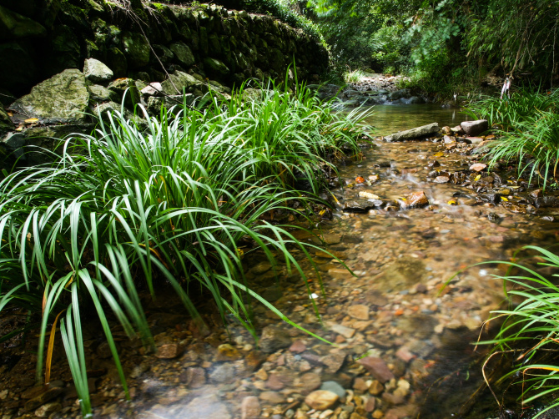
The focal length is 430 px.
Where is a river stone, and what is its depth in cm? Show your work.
Position in the image: (57, 98)
Edge pixels: (10, 108), (88, 90)
Size in pixels = √((88 − 10)² + (108 − 90)²) = 80 px
Physical size ≈ 41.9 cm
Depth = focal length × physical size ÷ size in pixels = 430 × 41.9 ÷ 80 = 225.2 cm
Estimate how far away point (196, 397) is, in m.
1.272
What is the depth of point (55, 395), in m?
1.249
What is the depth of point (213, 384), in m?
1.311
